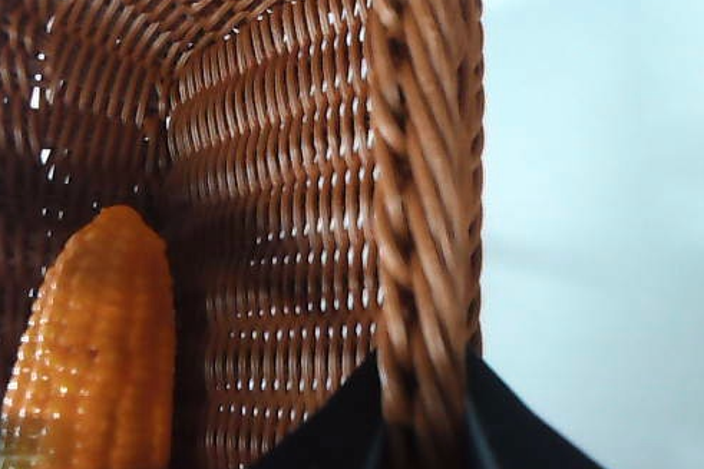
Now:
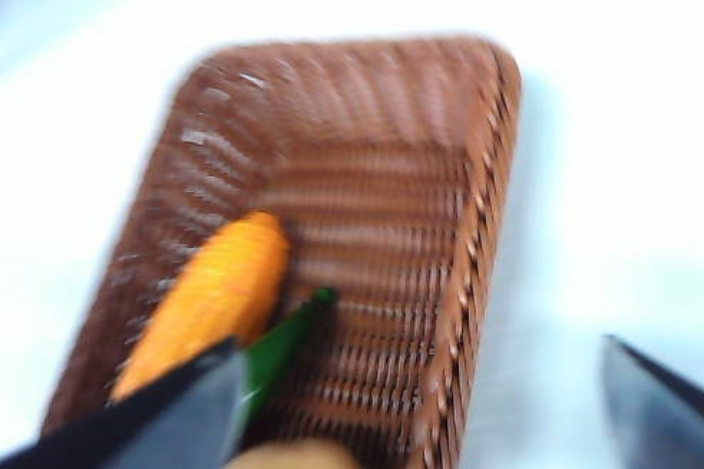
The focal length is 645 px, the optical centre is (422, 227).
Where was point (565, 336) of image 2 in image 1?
out of view
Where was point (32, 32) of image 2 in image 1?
out of view
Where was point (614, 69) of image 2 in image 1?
out of view
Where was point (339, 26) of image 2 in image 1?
out of view
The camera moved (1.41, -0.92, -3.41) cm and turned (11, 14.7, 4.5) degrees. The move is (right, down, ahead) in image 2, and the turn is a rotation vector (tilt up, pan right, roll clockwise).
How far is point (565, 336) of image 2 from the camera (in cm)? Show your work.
In image 1: out of view, so can't triangulate
Estimated depth: about 30.3 cm
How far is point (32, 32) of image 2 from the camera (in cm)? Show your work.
In image 1: out of view, so can't triangulate
Estimated depth: about 53.4 cm
